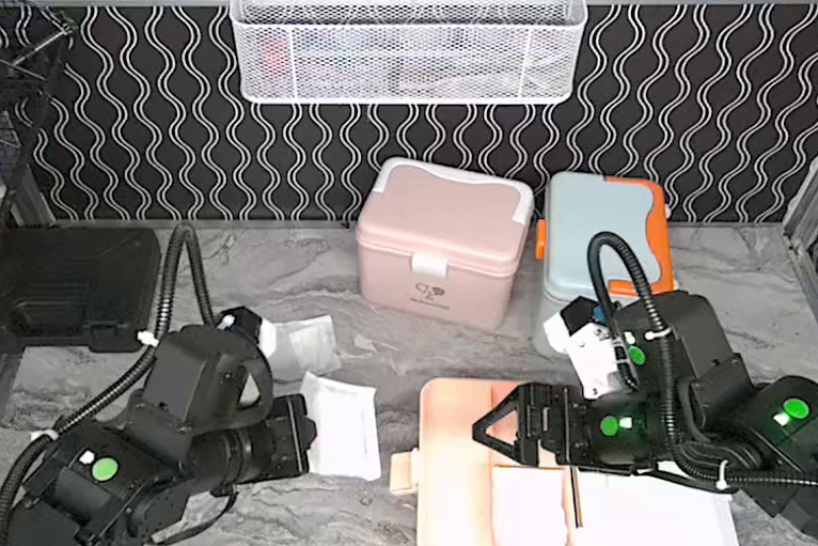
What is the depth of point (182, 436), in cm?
53.8
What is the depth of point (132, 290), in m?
1.106
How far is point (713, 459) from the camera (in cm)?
52.9
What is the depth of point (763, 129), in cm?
113.2
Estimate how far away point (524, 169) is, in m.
1.194
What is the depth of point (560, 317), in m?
0.704
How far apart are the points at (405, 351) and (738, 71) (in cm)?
58.5
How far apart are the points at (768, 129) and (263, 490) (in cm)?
85.7
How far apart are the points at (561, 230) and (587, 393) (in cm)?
43.1
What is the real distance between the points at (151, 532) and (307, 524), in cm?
43.1
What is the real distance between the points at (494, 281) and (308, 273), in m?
0.299
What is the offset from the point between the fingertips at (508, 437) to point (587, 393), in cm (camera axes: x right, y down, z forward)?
5.3, -4.8, -7.5
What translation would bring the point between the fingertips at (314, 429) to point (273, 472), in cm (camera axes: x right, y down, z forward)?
-2.5, 2.1, -9.8
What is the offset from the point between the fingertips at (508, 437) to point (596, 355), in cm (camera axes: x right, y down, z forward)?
6.5, -7.9, -5.8
